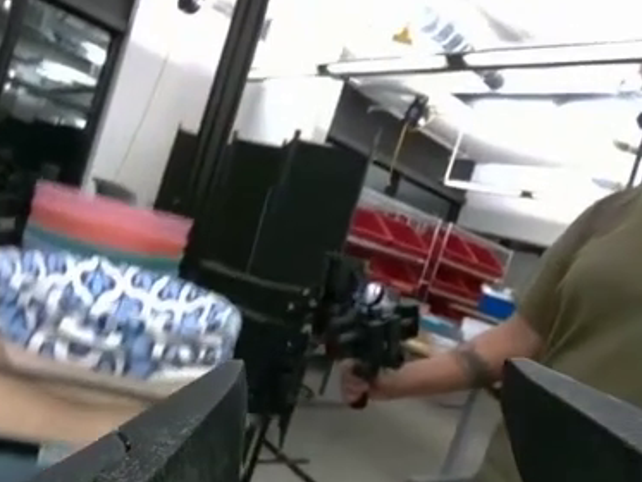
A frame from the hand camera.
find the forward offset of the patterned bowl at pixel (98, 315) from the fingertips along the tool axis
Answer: The forward offset of the patterned bowl at pixel (98, 315) from the gripper's fingertips along the tool axis is 20.7 centimetres.
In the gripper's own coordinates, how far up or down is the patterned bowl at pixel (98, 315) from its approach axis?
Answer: In the gripper frame, the vertical correction needed to align with the patterned bowl at pixel (98, 315) is 7.2 centimetres down.
